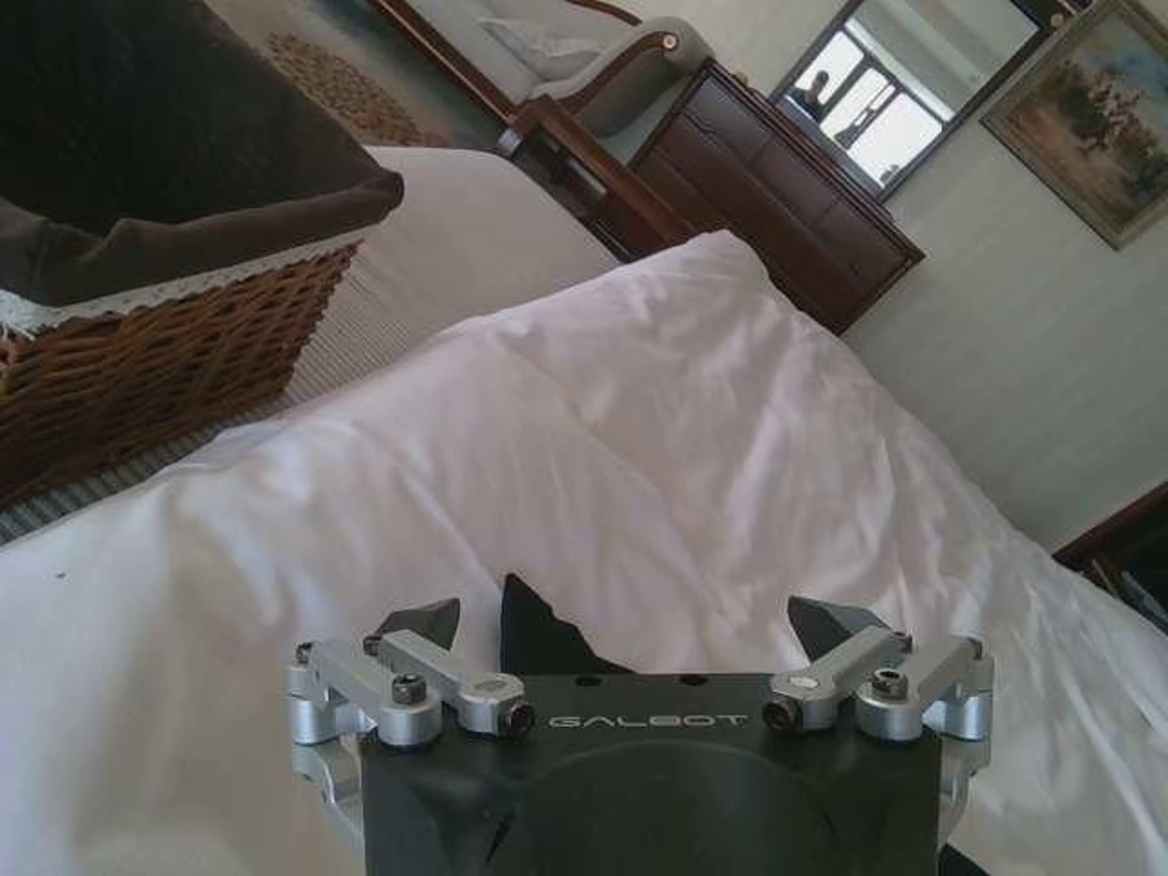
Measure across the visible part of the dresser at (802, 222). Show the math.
True span ~ 112.6 cm
Endpoints: (668, 114), (885, 290)
Span in pixels = sqrt((885 - 668)**2 + (290 - 114)**2) = 279 px
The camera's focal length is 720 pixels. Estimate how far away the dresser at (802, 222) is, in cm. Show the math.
Distance from the camera = focal length * true span / span in pixels = 720 * 112.6 / 279 = 290.6 cm
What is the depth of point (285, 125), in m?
0.525
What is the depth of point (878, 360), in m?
3.421
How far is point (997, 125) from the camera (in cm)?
296.4
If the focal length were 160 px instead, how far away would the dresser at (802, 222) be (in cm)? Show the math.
Distance from the camera = focal length * true span / span in pixels = 160 * 112.6 / 279 = 64.6 cm
